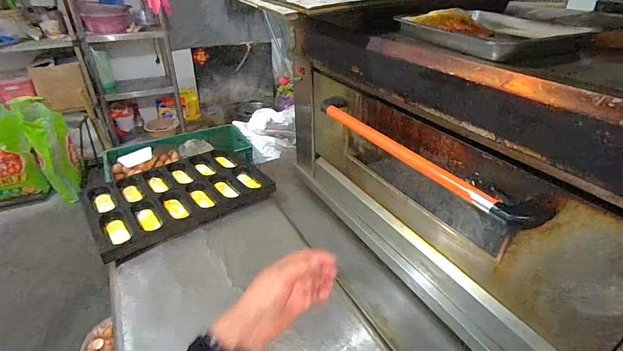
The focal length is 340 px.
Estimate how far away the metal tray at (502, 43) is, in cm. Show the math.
Edges: (394, 17), (560, 53)
Actual size ≈ 36.5 cm
Size in pixels = √((560 − 394)² + (53 − 17)²) = 170 px
Distance = focal length × actual size / size in pixels = 340 × 36.5 / 170 = 73.0 cm
